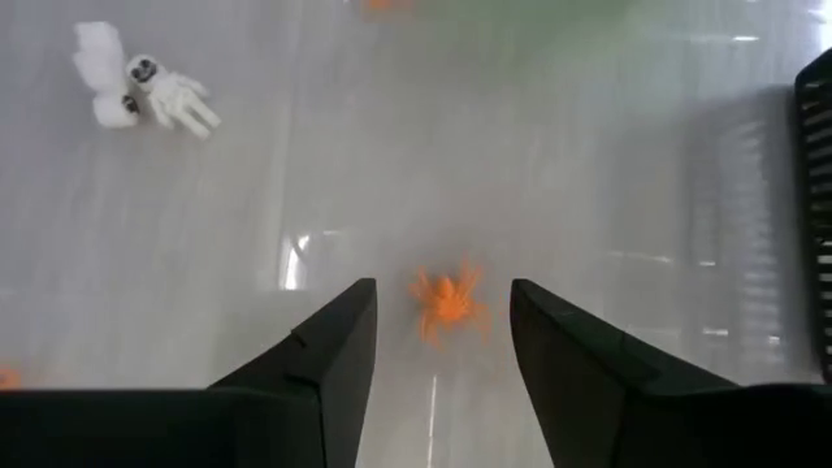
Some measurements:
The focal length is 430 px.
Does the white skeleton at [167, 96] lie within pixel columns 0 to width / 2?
yes
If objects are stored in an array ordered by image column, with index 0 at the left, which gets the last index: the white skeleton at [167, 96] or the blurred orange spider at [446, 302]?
the blurred orange spider
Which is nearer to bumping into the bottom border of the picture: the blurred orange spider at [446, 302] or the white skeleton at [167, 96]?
the blurred orange spider
